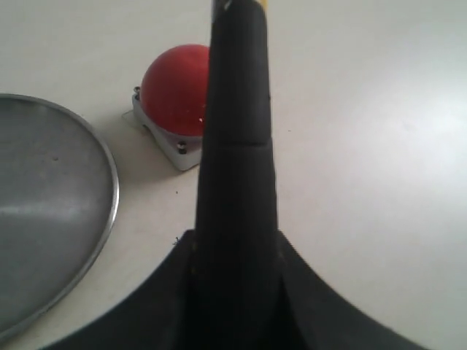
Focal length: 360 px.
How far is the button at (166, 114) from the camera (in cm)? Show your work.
Physical span ~ 8.7 cm
Endpoints: (163, 153), (173, 47)
Span in pixels = sqrt((173 - 163)**2 + (153 - 47)**2) = 106 px
Distance from the camera = focal length * physical span / span in pixels = 360 * 8.7 / 106 = 29.5 cm
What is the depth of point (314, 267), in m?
0.279
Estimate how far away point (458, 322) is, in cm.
27.2
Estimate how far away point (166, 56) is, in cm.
28.9
